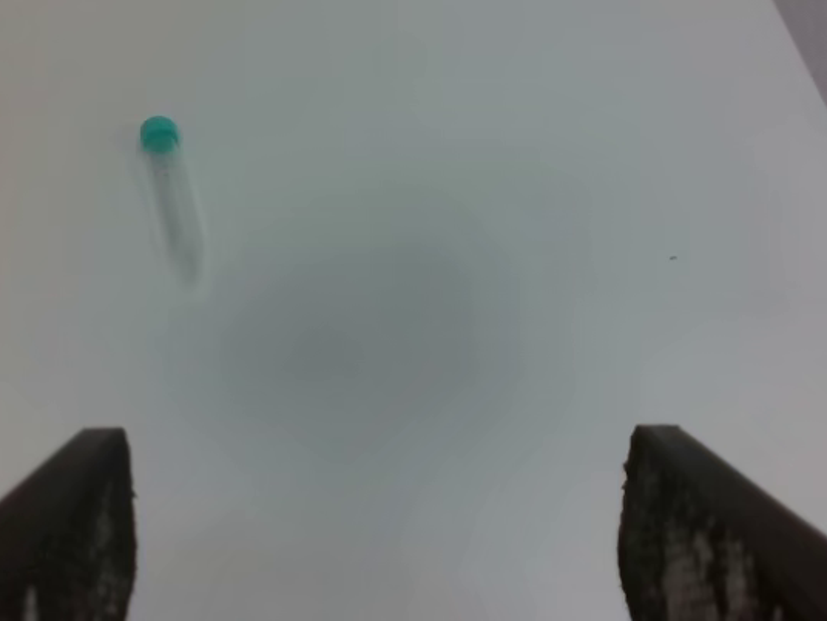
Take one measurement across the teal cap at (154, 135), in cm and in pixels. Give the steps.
True size ≈ 2.2 cm
Endpoints: (141, 135), (179, 135)
Size in pixels = 179 - 141 = 38 px
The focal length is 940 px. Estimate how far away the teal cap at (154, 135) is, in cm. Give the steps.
Depth = focal length · true size / size in pixels = 940 · 2.2 / 38 = 54.4 cm
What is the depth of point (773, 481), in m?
0.40
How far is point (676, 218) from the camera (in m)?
0.49
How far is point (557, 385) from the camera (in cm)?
43.0
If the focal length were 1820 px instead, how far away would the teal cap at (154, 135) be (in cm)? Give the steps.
Depth = focal length · true size / size in pixels = 1820 · 2.2 / 38 = 105.4 cm
